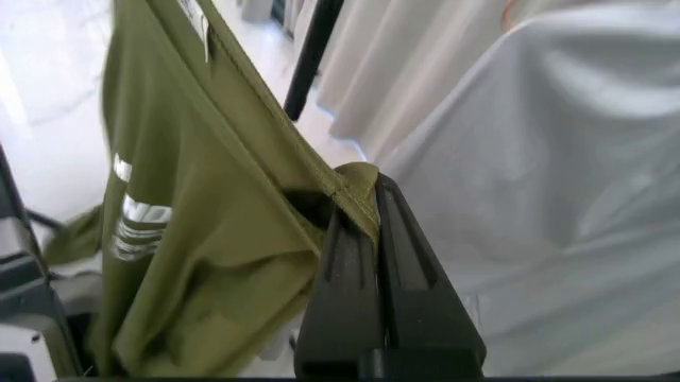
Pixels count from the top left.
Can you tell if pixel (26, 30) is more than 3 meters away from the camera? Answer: no
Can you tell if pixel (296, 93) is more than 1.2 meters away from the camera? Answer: no
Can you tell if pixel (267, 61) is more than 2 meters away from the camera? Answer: no
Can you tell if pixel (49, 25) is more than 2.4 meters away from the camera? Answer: no
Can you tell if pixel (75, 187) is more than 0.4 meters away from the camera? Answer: yes
